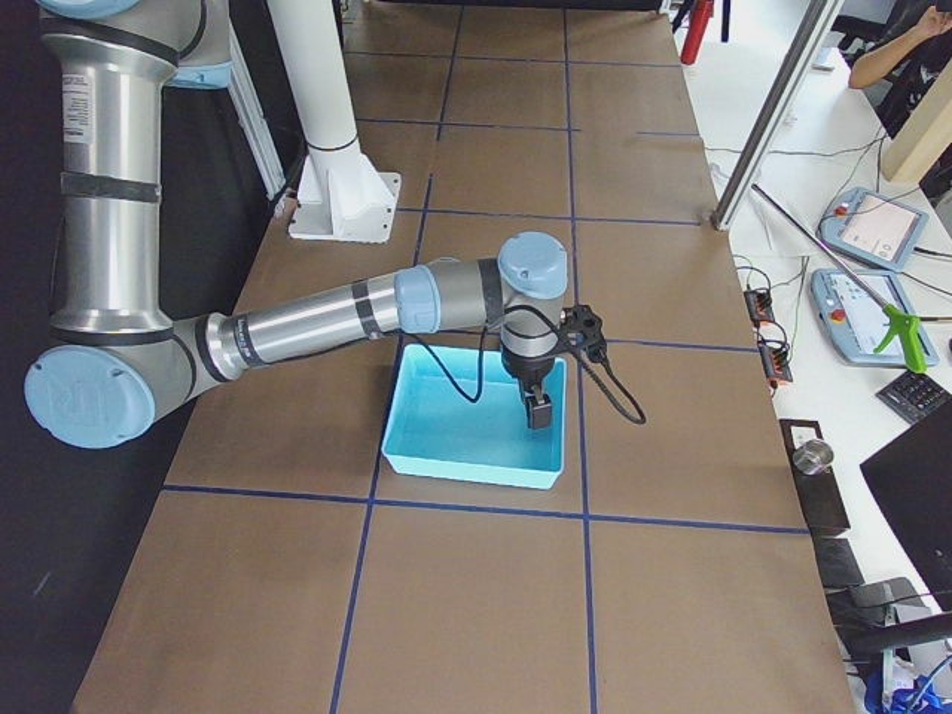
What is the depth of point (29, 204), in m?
0.77
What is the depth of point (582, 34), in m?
2.06
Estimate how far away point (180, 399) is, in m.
0.67
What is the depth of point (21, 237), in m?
0.76
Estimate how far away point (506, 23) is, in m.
2.09
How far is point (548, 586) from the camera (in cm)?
93.8
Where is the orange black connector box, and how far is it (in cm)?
(759, 302), 138.3 cm
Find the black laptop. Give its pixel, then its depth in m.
(911, 476), 0.896 m
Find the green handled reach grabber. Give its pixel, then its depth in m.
(908, 325), 1.233 m
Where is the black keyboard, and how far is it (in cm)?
(914, 394), 126.2 cm
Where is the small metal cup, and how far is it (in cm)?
(814, 455), 108.9 cm
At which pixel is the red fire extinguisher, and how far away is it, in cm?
(699, 21), 199.4 cm
